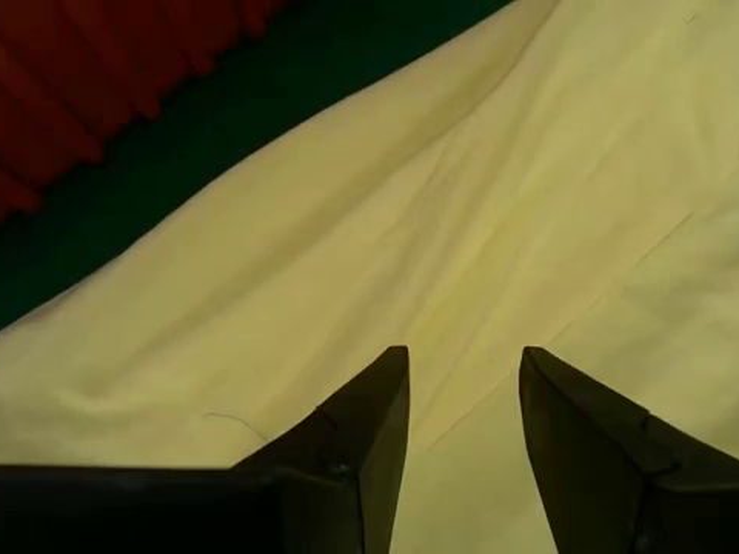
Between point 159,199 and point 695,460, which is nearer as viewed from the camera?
point 695,460

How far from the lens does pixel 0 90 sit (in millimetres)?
176

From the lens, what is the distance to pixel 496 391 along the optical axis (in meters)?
0.188

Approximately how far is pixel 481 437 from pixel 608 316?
7.2 cm

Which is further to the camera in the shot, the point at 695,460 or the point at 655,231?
the point at 655,231

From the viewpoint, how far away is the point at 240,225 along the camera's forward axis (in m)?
0.208

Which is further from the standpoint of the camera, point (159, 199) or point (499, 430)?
point (159, 199)

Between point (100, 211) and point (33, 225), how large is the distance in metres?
0.029

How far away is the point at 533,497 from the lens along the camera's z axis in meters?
0.174

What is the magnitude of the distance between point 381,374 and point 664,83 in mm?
223

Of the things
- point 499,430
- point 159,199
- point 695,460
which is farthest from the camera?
point 159,199

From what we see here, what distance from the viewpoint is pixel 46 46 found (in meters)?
0.177

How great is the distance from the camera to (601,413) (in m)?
0.070

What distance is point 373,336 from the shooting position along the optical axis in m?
0.194

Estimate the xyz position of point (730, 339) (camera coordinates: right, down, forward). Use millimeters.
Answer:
(145, 25, 188)

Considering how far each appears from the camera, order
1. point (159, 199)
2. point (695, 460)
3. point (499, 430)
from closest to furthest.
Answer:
point (695, 460)
point (499, 430)
point (159, 199)

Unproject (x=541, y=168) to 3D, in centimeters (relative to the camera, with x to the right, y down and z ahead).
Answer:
(7.5, -4.7, 21.3)

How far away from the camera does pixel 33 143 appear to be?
0.200m

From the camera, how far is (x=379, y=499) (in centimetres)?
7.0

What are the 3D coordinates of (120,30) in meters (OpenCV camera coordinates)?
(-0.092, -0.092, 0.191)

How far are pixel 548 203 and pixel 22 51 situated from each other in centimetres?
19.9

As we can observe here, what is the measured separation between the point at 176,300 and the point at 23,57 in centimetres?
9.6

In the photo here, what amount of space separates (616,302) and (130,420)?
0.194 meters
